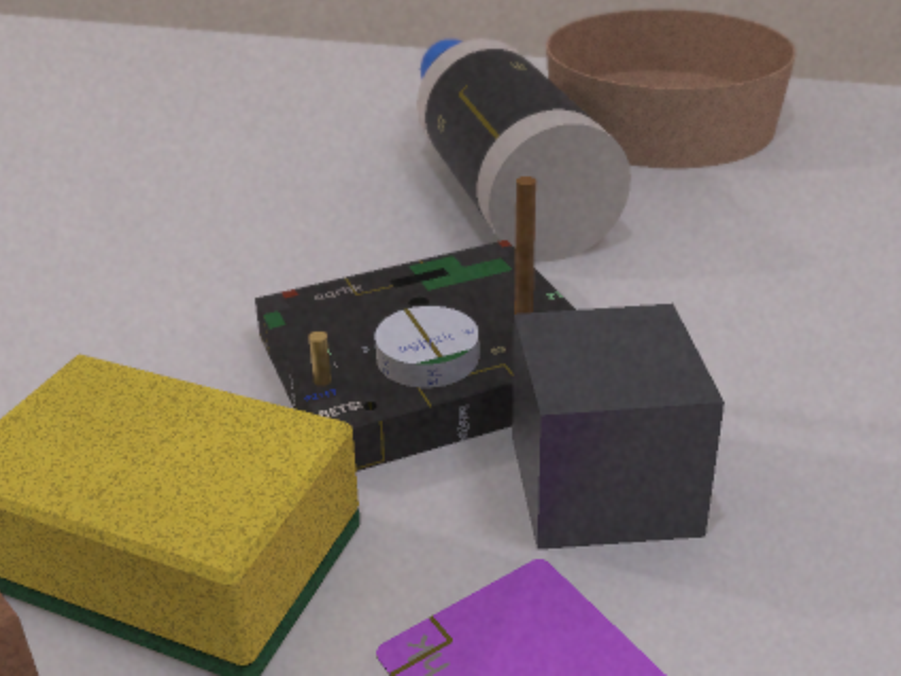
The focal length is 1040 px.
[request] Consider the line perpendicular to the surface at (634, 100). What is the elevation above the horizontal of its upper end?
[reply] 5 deg.
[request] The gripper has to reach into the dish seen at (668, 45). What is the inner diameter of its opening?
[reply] 117 millimeters.
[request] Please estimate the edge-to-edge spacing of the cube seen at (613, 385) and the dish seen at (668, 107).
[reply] 188 millimeters.
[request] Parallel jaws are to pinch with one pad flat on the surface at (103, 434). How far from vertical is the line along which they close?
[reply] 0 deg.
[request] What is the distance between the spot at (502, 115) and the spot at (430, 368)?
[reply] 133 millimeters.
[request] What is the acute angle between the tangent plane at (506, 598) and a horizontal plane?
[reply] 0 deg.
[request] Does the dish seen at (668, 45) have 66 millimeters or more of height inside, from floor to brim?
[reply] No.
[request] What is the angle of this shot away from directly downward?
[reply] 56 deg.
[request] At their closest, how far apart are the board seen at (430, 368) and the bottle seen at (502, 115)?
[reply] 6 millimeters.
